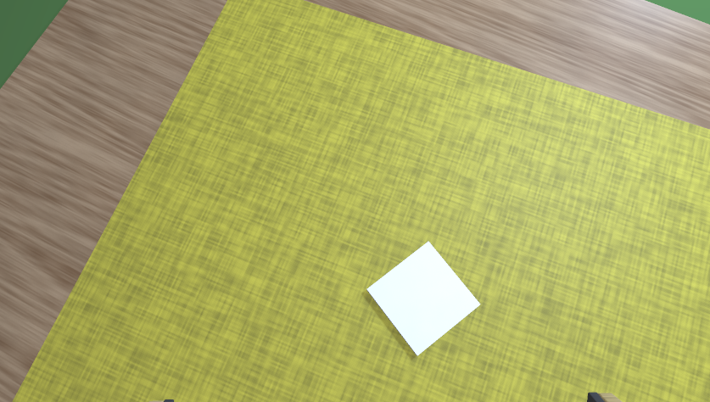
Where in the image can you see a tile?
(422,298)

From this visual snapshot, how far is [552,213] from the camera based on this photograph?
399mm

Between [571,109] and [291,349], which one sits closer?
[291,349]

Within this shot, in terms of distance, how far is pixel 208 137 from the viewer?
42.6 cm

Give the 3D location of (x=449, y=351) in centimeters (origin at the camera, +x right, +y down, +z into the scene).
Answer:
(7.1, 11.3, 37.2)

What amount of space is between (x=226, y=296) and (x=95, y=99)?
0.709ft

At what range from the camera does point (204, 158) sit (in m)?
0.42

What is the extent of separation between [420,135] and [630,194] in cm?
17.7

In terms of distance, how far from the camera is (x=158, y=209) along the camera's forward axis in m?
0.41

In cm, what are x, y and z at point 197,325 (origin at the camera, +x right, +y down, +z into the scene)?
(-12.2, 9.6, 38.3)

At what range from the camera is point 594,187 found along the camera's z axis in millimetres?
404

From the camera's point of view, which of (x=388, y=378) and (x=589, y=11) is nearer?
(x=388, y=378)

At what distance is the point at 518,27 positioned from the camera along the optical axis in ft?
1.47

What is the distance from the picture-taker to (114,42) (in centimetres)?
45.5

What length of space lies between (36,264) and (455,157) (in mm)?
353

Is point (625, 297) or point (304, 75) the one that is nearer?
point (625, 297)

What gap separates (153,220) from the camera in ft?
1.33

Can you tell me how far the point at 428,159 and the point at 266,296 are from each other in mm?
173
